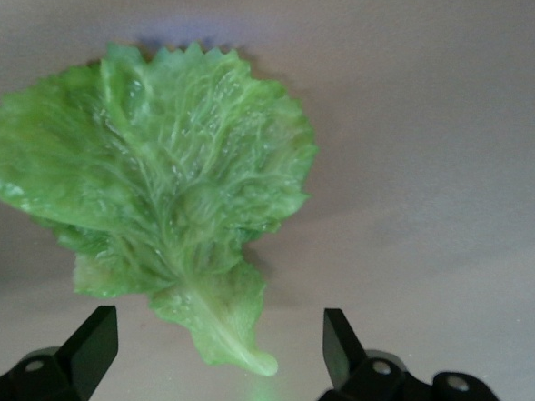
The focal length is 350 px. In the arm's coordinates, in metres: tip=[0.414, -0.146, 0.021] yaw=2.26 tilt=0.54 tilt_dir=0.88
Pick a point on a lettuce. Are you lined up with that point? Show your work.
Lettuce: at (163, 163)
Going straight down, the gripper lands at: (223, 315)
Error right in the image ≈ -0.017 m
Error up in the image ≈ 0.079 m
Image right, in the arm's axes = (cos(yaw), sin(yaw)) = (cos(2.26), sin(2.26)) = (-0.636, 0.772)
Image up, in the arm's axes = (-sin(yaw), cos(yaw)) = (-0.772, -0.636)
Move = error right × image right + error up × image up = -0.017 × (-0.636, 0.772) + 0.079 × (-0.772, -0.636) = (-0.050, -0.063) m
New position = tip + move = (0.414, -0.146) + (-0.050, -0.063) = (0.364, -0.209) m
Length of the move = √((-0.050)² + (-0.063)²) = 0.080 m
Lined up (within 0.02 m)? 0.080 ≥ 0.02, so no
